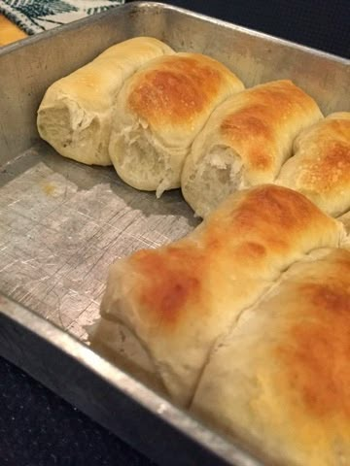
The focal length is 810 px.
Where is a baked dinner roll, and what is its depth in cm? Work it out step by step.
Pixel: (212, 277)
Edge pixels: (138, 337), (307, 199)
Size in pixels = √((307 - 138)² + (337 - 199)²) = 218 px
Real size ≈ 9.5 cm
Depth = focal length × real size / size in pixels = 810 × 9.5 / 218 = 35.3 cm
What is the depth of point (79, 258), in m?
0.46
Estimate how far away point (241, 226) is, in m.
0.38
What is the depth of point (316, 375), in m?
0.32
